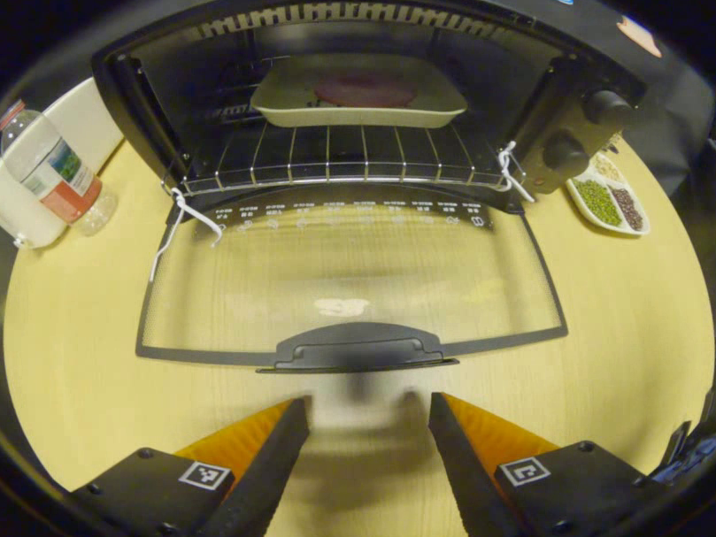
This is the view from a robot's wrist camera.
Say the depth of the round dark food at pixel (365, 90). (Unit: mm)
Approximately 186mm.
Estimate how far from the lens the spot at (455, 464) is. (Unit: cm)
It's 8.6cm away.
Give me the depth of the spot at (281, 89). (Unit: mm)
I'd estimate 181mm.
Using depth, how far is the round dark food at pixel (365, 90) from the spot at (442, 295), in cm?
The distance is about 19.1cm.
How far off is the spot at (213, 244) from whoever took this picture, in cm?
It's about 20.1cm away.
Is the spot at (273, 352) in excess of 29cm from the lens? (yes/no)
no
